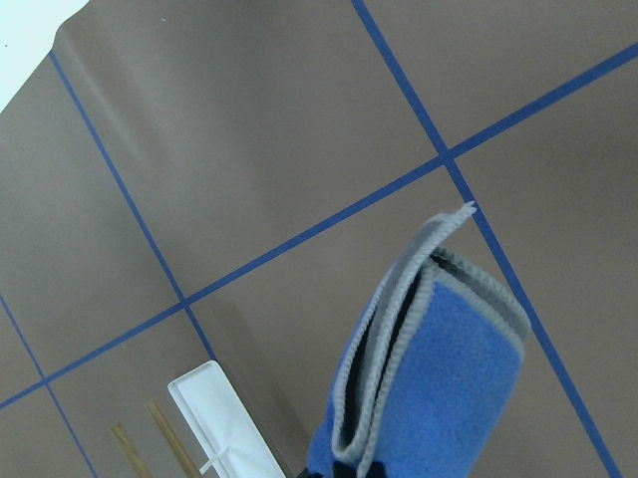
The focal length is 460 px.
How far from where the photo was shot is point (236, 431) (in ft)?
2.12

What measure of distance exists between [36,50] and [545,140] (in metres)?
0.83

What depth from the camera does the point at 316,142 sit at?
1.638 feet

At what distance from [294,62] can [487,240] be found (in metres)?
0.27

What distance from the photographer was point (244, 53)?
51.2 cm

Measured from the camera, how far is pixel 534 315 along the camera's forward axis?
439 millimetres

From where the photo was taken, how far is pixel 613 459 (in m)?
0.44

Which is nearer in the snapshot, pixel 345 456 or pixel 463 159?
pixel 345 456

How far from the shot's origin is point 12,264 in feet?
2.62

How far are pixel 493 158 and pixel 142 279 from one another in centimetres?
49.8

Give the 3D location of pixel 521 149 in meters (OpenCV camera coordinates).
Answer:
(0.181, -0.079, 0.414)

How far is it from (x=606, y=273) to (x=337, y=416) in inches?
13.18

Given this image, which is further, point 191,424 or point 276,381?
point 191,424

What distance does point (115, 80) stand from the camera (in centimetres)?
60.3

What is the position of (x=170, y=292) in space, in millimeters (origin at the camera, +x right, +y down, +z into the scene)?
(-209, 77, 645)

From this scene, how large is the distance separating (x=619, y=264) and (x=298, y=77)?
1.166 feet

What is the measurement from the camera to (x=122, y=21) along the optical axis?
57.6cm

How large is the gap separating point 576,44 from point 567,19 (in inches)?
0.85

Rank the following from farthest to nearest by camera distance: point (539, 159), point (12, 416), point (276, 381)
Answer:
point (12, 416) > point (276, 381) > point (539, 159)

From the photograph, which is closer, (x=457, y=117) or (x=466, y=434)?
(x=466, y=434)

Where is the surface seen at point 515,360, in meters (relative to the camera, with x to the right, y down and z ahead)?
(0.085, 0.053, 0.199)

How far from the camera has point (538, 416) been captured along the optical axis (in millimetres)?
458

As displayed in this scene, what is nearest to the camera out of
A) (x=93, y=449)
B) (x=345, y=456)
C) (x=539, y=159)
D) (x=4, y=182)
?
(x=345, y=456)
